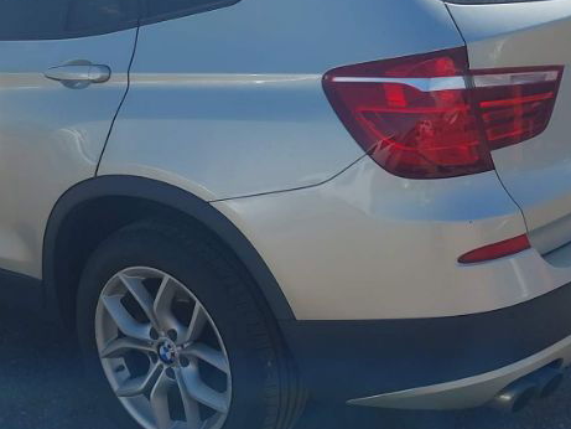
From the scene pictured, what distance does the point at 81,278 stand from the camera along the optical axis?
3.52 m

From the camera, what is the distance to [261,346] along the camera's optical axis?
3.10 meters

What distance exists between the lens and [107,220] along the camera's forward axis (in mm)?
3449

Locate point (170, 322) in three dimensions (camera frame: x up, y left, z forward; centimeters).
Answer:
(-33, 35, 333)

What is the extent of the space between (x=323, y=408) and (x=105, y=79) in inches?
55.7

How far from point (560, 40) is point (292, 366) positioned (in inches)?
44.7

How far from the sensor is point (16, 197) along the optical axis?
11.7 feet

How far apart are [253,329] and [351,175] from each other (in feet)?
1.83

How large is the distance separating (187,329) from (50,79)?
891mm

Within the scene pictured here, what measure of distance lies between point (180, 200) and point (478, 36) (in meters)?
0.92

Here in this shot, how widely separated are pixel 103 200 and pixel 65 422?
0.92 m

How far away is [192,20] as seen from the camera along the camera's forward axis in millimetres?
3145

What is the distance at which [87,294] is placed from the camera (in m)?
3.47

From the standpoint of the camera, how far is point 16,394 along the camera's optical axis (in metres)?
4.01

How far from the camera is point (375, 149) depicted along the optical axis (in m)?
2.79

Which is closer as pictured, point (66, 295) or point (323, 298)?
point (323, 298)

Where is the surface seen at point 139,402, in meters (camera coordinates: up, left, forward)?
(-0.60, 0.47, 3.53)

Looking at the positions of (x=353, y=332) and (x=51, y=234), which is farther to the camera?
(x=51, y=234)

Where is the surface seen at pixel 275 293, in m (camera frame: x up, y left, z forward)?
(-0.21, 0.03, 3.01)

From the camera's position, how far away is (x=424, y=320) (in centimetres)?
286
